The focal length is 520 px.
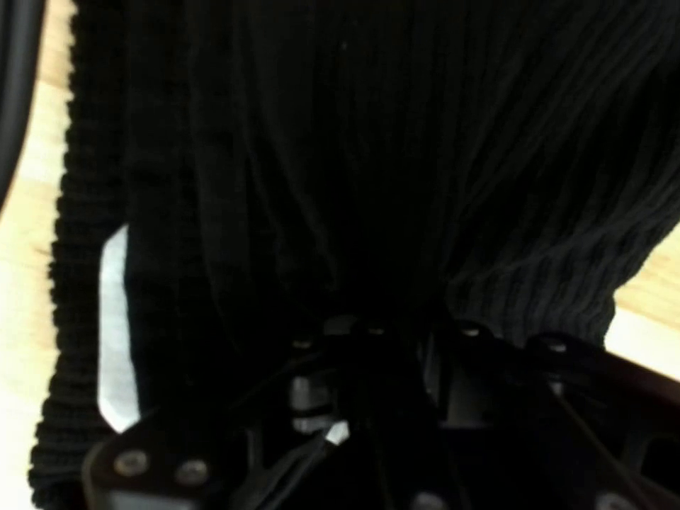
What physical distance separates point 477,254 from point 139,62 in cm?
11.2

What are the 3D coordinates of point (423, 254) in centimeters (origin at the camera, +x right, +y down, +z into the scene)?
(2.5, 0.0, 15.7)

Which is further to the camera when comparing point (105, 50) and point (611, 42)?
point (611, 42)

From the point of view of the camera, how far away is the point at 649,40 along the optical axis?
0.163 metres

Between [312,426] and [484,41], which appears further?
[484,41]

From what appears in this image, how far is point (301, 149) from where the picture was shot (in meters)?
0.148

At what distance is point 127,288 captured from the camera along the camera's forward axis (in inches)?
5.82

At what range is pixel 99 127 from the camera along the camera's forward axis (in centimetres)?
13.8

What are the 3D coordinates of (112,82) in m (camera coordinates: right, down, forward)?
(-0.062, -0.047, 0.137)

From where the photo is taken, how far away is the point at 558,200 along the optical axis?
0.167 meters

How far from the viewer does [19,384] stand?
0.161 meters

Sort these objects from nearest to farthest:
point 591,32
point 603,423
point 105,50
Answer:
point 603,423 < point 105,50 < point 591,32

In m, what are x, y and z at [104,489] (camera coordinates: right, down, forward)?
(-0.036, 0.036, 0.076)

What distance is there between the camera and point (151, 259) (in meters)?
0.147

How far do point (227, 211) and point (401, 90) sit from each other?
0.061 metres

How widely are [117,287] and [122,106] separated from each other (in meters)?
0.051

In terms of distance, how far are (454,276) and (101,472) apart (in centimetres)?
11.6

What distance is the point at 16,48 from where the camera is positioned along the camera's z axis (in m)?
0.125

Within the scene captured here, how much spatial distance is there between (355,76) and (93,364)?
11.6 cm

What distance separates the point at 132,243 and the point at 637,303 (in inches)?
7.85

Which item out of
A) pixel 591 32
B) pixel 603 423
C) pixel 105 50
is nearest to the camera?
pixel 603 423

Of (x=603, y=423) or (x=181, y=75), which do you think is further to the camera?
(x=181, y=75)

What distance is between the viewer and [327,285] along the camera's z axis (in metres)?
0.158
